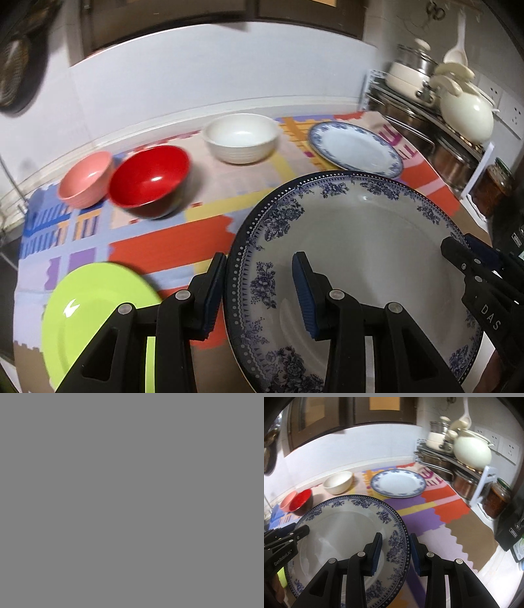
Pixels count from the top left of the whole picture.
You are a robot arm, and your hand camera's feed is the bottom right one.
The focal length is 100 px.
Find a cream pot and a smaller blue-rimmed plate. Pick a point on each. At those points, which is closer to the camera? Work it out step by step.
Cream pot: at (472, 453), depth ≈ 20.0 cm
Smaller blue-rimmed plate: at (398, 483), depth ≈ 38.8 cm
Compare the depths: 20.0 < 38.8
Answer: cream pot
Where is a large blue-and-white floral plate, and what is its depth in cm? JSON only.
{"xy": [342, 527], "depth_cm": 14.5}
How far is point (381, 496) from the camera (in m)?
0.331
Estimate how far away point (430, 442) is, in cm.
36.2
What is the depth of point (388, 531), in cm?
13.0
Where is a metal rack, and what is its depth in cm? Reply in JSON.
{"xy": [461, 466], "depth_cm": 26.3}
